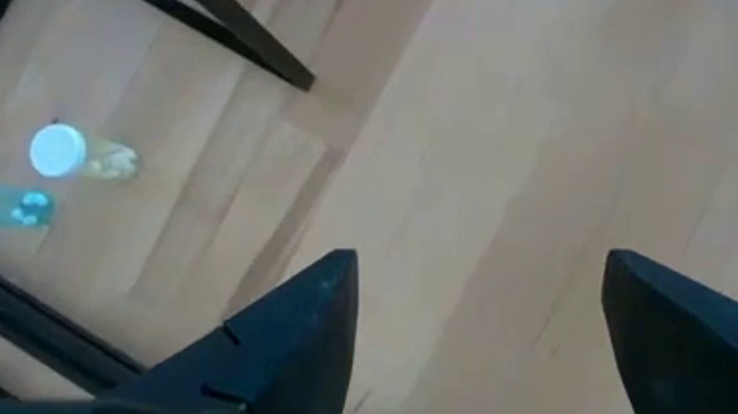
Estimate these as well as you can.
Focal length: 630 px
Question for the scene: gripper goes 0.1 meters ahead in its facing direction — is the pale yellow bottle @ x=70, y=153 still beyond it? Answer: yes
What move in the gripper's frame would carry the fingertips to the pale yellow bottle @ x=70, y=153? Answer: 185 millimeters left, then 39 millimeters down, then 199 millimeters forward
